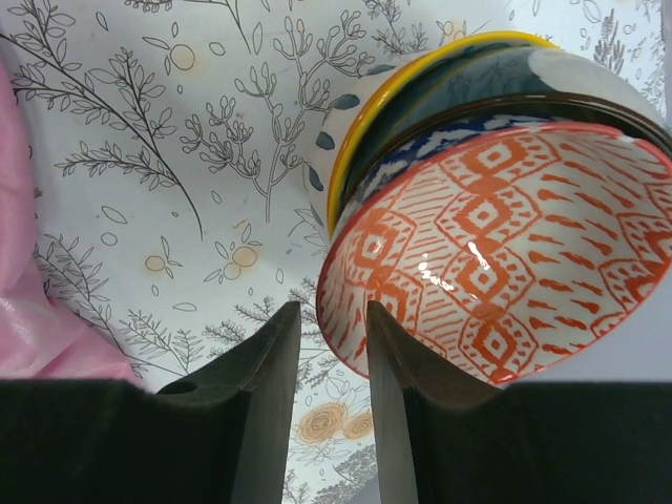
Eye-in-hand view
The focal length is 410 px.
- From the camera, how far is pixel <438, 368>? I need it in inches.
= 3.3
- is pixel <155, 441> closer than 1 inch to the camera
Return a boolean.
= False
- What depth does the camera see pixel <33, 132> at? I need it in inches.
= 5.8
